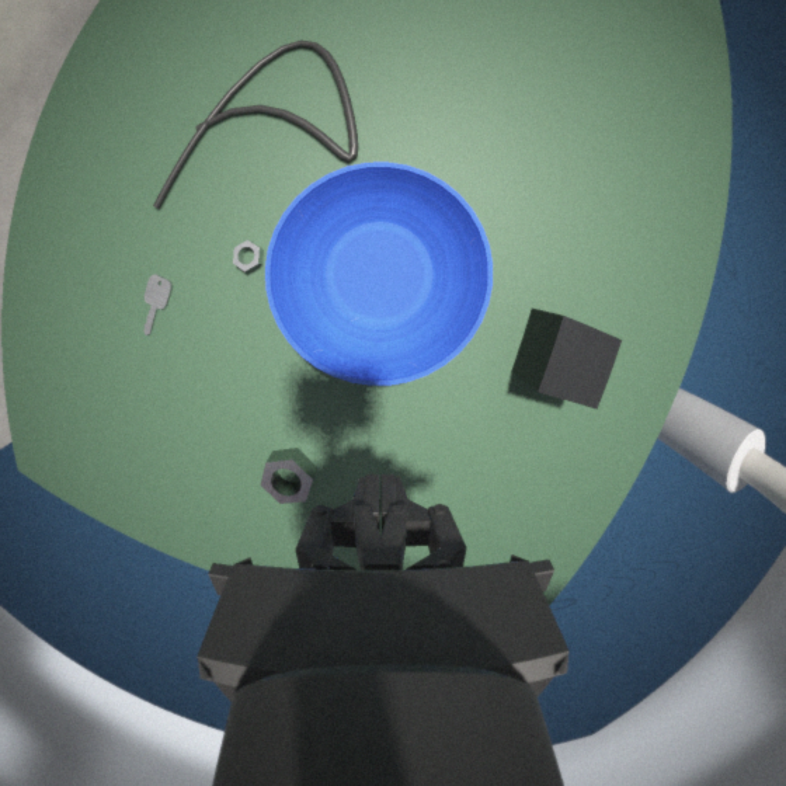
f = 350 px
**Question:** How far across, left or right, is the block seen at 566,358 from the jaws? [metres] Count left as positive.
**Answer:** -0.117

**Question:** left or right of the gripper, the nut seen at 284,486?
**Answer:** left

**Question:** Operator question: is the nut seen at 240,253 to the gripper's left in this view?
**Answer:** Yes

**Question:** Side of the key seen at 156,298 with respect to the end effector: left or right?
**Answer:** left

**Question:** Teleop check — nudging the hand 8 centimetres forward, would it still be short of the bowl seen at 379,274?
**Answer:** Yes

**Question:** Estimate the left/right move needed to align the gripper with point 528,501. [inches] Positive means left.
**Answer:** -5.3

